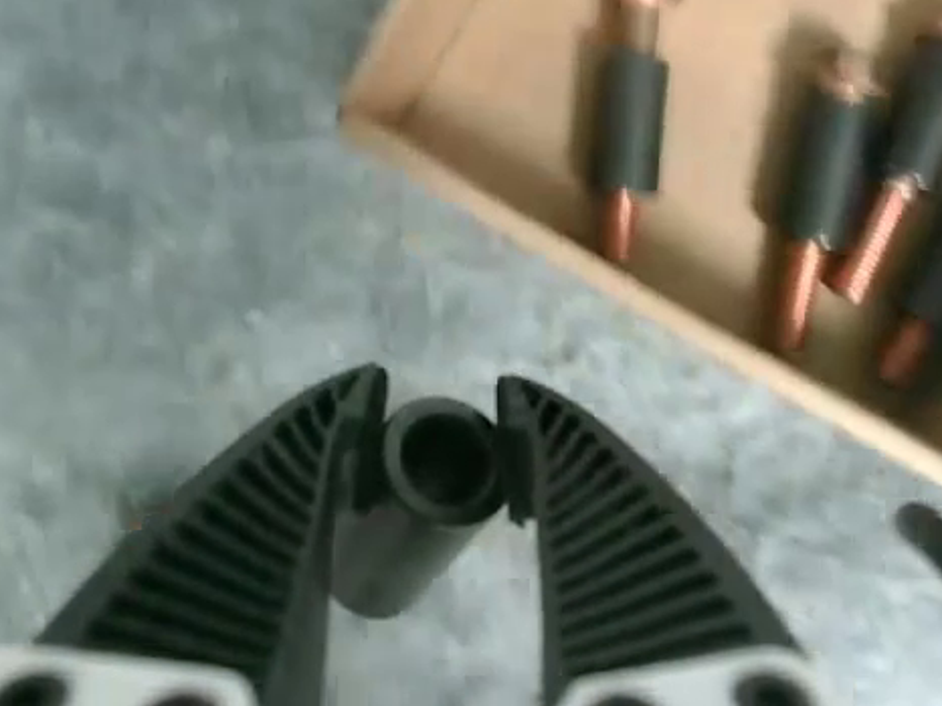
1. Would the copper bolt near <854, 278> be on the right or left hand side of a person looking over the camera's shoulder? Answer in JSON.
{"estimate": "right"}
2. Rejecting the object shown higher in the frame, which of the copper bolt near <854, 278> or the short metal sleeve near <633, 79> would be chosen? Answer in JSON.
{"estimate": "the copper bolt"}
3. If pixels are streamed from the bottom row upward, does the short metal sleeve near <633, 79> arrive after the copper bolt near <854, 278>? Answer in JSON.
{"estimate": "yes"}
4. If the copper bolt near <854, 278> were packed so it is in the same image column as the short metal sleeve near <633, 79>, would that mean pushing it left? Answer in JSON.
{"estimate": "yes"}
